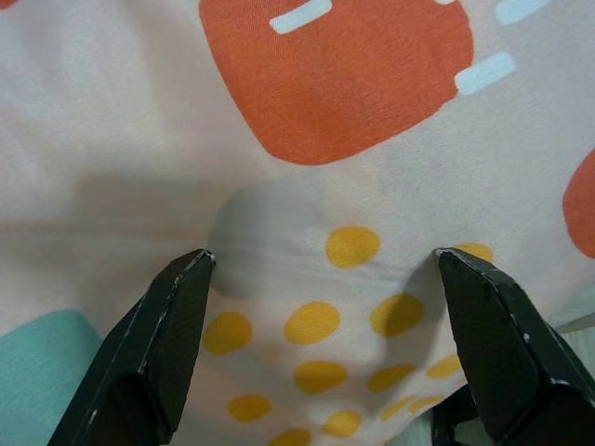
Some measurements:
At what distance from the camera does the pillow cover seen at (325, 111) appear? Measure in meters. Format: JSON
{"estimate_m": 0.099}
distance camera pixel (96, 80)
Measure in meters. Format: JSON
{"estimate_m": 0.097}
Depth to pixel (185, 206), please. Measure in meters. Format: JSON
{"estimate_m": 0.106}
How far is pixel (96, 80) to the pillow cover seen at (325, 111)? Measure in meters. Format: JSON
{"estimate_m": 0.060}
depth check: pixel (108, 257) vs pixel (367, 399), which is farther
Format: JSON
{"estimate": "pixel (367, 399)"}
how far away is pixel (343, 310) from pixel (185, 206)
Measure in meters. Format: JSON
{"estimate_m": 0.056}
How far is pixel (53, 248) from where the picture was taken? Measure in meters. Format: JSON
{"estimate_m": 0.106}
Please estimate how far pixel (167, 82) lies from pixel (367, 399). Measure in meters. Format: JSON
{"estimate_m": 0.119}
